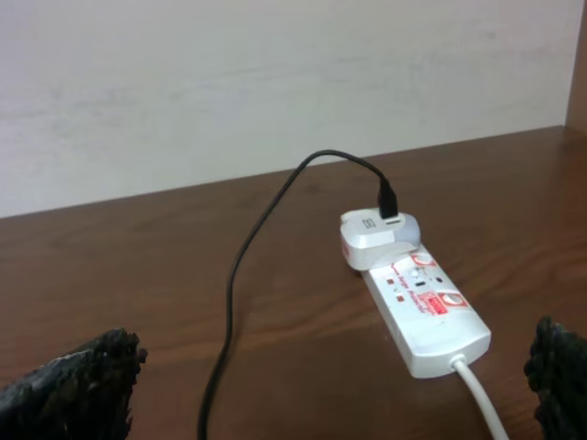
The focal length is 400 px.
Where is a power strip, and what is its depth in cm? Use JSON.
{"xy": [440, 331], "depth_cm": 28.1}
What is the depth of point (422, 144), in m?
0.650
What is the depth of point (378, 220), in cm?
35.7
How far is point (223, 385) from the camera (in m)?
0.288
